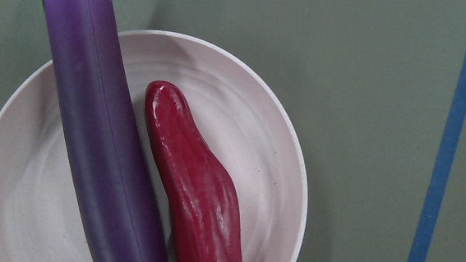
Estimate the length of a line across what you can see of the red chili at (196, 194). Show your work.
Real size ≈ 3.8 cm
Edge pixels: (168, 199), (234, 188)
Size in the image = √((234 − 168)² + (199 − 188)²) = 67 px
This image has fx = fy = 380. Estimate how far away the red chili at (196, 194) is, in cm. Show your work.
Depth = focal length × real size ÷ size in the image = 380 × 3.8 ÷ 67 = 21.6 cm
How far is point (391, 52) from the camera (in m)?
0.258
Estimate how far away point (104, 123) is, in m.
0.206
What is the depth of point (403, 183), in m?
0.242
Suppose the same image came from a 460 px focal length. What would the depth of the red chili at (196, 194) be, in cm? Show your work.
Depth = focal length × real size ÷ size in the image = 460 × 3.8 ÷ 67 = 26.1 cm
